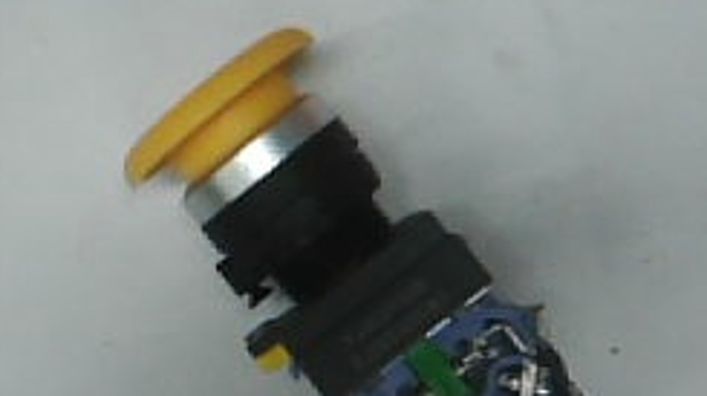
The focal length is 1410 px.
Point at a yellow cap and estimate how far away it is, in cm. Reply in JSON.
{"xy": [252, 91], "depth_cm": 21.7}
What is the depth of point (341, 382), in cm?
21.6
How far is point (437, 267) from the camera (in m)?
0.217
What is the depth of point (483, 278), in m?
0.217
